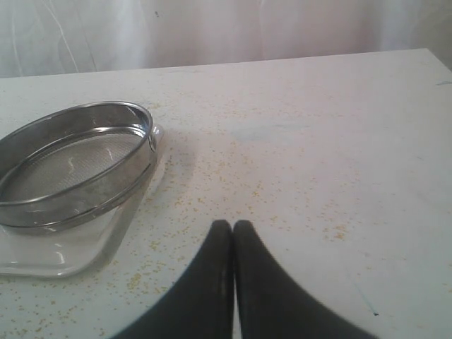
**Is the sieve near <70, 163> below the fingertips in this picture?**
no

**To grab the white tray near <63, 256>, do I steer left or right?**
left

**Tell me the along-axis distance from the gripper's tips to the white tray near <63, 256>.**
182 millimetres

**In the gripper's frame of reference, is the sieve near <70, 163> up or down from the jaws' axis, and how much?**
down: 100 millimetres

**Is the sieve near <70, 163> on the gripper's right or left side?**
left

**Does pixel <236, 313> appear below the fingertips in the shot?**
yes

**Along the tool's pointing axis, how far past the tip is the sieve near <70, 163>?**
335 millimetres

